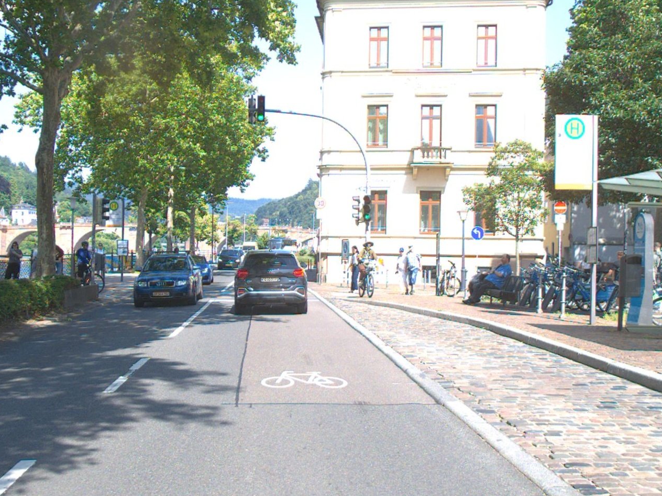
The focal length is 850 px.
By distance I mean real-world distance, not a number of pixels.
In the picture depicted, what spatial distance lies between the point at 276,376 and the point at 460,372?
2.23 metres

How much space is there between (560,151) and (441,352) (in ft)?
19.0

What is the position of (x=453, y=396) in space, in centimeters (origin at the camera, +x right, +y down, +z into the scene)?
(126, 147, 884)

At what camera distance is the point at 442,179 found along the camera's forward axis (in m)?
42.8

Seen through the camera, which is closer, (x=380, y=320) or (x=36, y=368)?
(x=36, y=368)

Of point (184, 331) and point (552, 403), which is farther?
point (184, 331)

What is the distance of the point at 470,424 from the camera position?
753 centimetres

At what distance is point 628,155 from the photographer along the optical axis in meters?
17.8

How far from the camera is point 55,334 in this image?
1622cm

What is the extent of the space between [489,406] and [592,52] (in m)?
11.3

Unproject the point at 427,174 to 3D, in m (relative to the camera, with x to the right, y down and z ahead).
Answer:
(4.80, -3.53, 42.82)

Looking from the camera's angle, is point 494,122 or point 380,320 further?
point 494,122

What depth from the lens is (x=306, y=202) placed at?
4288cm

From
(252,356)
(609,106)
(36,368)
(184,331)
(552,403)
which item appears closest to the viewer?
(552,403)

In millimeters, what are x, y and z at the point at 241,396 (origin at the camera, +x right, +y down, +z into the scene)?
(-936, 1477, 8797)

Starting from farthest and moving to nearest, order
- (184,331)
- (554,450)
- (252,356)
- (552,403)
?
(184,331) > (252,356) > (552,403) > (554,450)

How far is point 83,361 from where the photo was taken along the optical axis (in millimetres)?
11851

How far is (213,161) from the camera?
51.5 meters

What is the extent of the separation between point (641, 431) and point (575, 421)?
553mm

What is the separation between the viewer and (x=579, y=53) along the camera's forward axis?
17.6 metres

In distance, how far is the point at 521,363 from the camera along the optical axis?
11.4 metres

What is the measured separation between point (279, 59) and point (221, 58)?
3.84 meters

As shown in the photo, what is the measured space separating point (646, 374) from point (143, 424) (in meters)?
5.73
